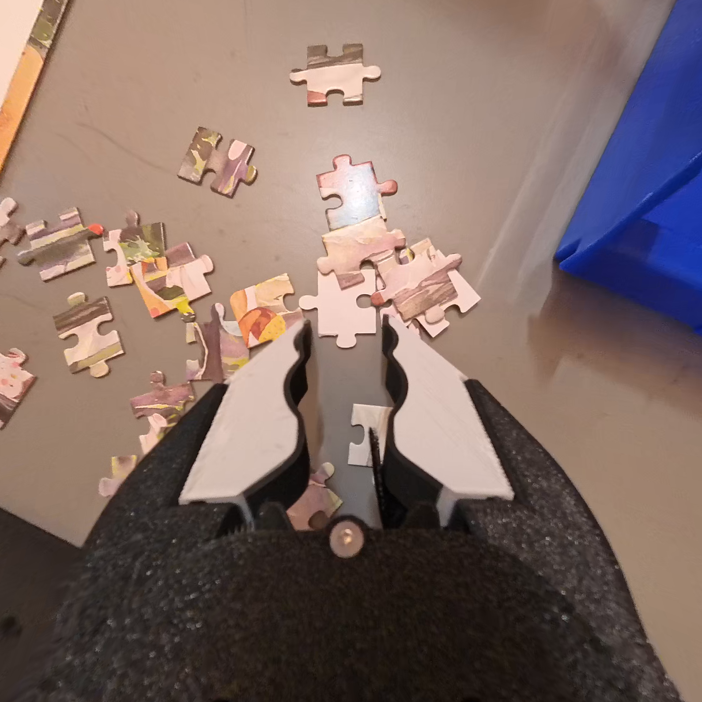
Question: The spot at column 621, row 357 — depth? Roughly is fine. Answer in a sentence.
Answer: Judging by eye, the spot at column 621, row 357 is 150 mm from the camera.

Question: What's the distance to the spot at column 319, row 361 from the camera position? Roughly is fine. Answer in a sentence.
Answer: The camera is separated from the spot at column 319, row 361 by 156 mm.

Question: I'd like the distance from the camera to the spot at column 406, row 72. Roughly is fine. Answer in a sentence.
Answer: Seen from the camera, the spot at column 406, row 72 lies at a depth of 164 mm.

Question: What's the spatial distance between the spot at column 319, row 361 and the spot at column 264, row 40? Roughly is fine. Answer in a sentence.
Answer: The distance of the spot at column 319, row 361 from the spot at column 264, row 40 is about 186 mm.

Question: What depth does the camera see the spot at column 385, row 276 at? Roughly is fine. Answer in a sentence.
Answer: Relative to the camera, the spot at column 385, row 276 sits at a depth of 157 mm.

